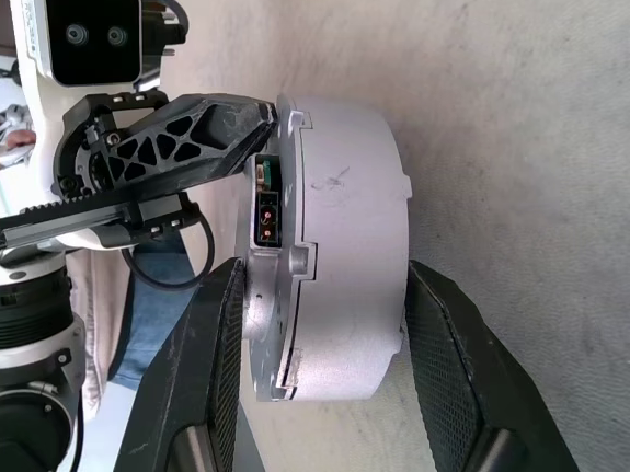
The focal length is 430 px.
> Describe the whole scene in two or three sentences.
A round, silvery metal part with a small connector on its side sits between the two textured fingers of a gripper, in front of a pale, plain surface. On the left are white and black robot arm parts, including a dark bracket with triangular cut-outs and a looping black cable. Some blue and beige fabric can be seen behind the arm.
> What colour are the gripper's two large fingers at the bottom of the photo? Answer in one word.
Black
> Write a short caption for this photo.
Robot gripper around a round metal part
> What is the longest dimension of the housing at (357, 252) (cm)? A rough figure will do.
I'd say 7 centimetres.
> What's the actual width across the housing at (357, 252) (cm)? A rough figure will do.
The housing at (357, 252): about 3 centimetres.
